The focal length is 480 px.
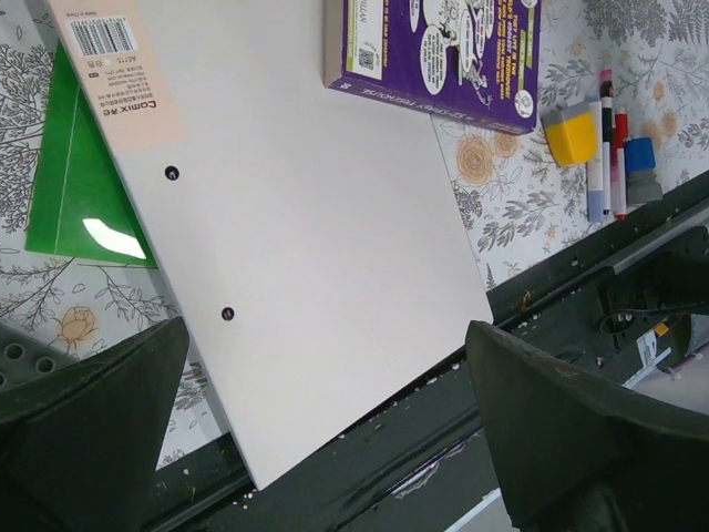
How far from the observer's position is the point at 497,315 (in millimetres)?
429

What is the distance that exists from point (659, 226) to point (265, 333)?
1.646 feet

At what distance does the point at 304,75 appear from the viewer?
12.33 inches

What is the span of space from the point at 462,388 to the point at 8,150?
1.162 ft

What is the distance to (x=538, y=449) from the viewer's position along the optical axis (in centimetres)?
9.9

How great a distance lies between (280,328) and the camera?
0.299 metres

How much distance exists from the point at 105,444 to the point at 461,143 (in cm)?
36.3

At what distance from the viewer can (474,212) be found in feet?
1.334

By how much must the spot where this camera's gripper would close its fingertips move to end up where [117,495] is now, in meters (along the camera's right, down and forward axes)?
(-0.041, 0.029, -0.050)

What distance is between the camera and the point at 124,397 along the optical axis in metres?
0.101

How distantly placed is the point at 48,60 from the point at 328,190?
17.7 centimetres

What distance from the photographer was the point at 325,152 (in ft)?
1.056

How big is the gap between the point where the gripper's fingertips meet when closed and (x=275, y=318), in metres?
0.155

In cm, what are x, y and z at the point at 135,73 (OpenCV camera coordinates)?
(-11.7, -10.3, 24.9)

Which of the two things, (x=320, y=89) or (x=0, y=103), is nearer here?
(x=0, y=103)

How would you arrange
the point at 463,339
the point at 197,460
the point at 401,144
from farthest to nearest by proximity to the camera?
the point at 463,339 → the point at 401,144 → the point at 197,460

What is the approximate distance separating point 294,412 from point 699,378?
0.523 m

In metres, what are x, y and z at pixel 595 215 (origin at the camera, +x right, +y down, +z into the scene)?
(0.235, -0.049, 0.476)

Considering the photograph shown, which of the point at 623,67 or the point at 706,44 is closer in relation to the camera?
the point at 623,67

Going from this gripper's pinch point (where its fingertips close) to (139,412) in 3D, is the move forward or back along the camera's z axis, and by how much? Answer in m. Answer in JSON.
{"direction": "back", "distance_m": 0.040}

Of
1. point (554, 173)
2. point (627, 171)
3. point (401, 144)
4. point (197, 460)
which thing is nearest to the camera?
point (197, 460)

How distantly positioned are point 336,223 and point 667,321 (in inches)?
16.93

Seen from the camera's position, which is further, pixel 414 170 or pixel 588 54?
pixel 588 54

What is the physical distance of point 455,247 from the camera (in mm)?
391

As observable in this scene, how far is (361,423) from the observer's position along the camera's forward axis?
0.349m

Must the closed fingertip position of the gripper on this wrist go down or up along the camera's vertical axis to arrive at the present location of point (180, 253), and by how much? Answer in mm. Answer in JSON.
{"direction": "up", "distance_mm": 27}

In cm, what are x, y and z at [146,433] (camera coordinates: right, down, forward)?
(-5.1, 4.1, 11.3)
